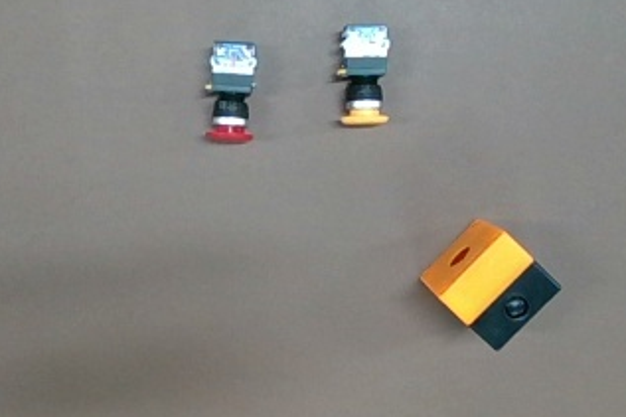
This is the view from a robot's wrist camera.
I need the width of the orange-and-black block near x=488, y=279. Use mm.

86 millimetres.

